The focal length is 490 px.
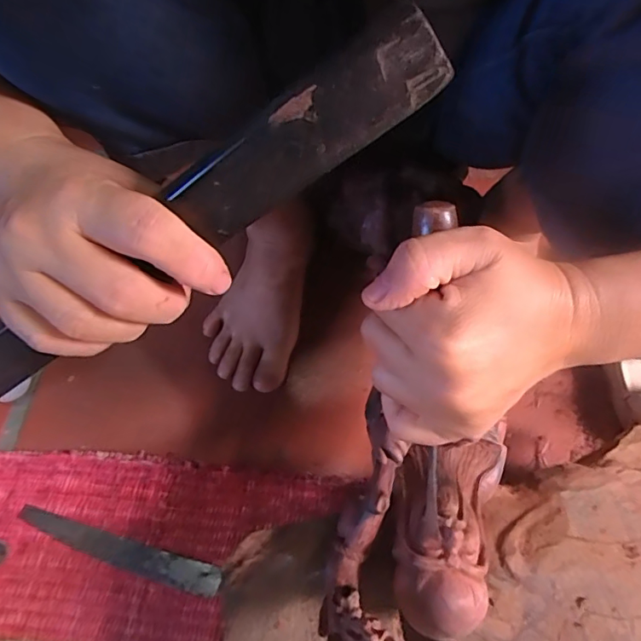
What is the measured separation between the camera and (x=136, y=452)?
0.441 meters

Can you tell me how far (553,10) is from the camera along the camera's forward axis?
0.200 metres

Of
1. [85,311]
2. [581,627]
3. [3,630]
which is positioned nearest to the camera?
[85,311]

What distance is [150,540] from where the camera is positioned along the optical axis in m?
0.412

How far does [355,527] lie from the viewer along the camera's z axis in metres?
0.292

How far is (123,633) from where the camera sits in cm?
38.9

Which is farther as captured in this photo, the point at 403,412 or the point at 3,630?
the point at 3,630

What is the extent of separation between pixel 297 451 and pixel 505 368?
0.867 ft

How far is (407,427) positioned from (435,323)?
0.065 metres

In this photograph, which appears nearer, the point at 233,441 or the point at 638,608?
the point at 638,608

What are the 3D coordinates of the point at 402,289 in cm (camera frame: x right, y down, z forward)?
(3.3, -1.4, 19.2)

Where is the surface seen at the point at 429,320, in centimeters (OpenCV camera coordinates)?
(4.4, -0.2, 19.5)

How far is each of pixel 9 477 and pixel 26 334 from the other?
11.82 inches

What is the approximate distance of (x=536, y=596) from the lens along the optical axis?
30.6cm

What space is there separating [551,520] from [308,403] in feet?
0.688

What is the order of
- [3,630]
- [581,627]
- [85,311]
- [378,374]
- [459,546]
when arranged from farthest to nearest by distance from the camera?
[3,630] > [581,627] > [459,546] > [378,374] > [85,311]

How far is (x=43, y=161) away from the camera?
0.707ft

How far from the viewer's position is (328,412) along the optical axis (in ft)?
1.459

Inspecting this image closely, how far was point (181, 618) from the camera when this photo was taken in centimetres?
39.1

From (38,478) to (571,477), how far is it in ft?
1.368

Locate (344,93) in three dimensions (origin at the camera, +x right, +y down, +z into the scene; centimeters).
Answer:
(0.8, -7.8, 15.8)

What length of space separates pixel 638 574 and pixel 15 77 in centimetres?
44.5

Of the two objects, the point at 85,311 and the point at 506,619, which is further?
the point at 506,619
